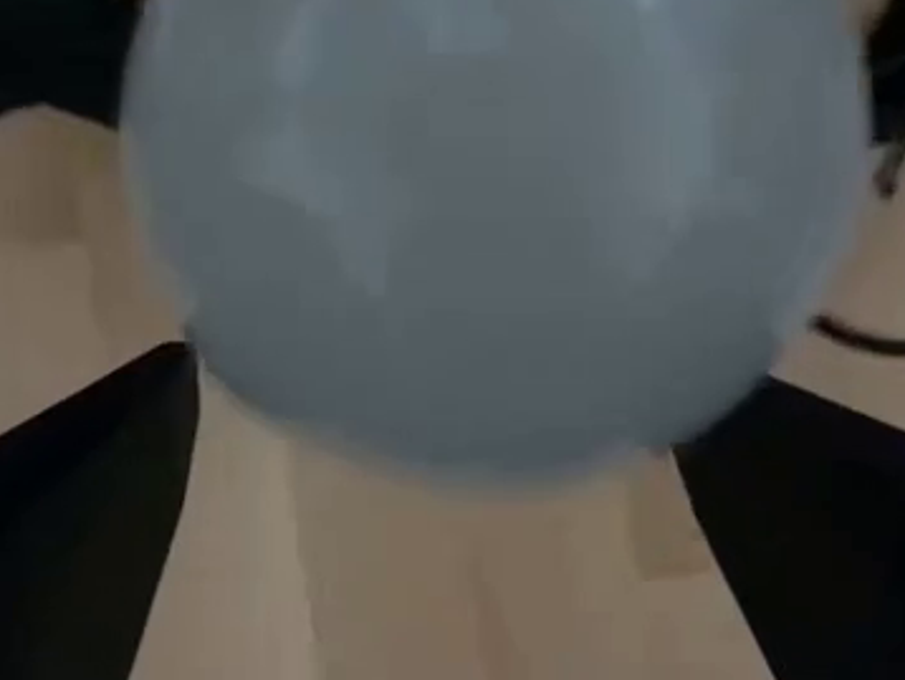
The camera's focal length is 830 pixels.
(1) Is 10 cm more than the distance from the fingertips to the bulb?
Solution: Yes.
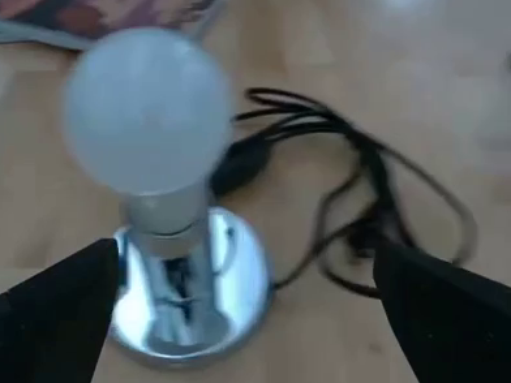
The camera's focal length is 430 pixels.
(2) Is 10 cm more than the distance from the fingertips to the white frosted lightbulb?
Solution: Yes.
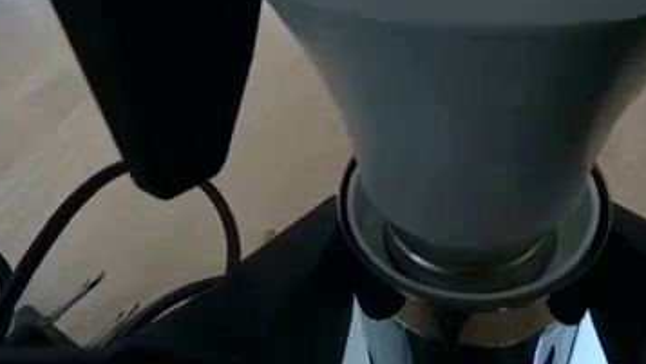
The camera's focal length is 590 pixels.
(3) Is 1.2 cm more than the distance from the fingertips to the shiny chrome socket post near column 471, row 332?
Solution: No.
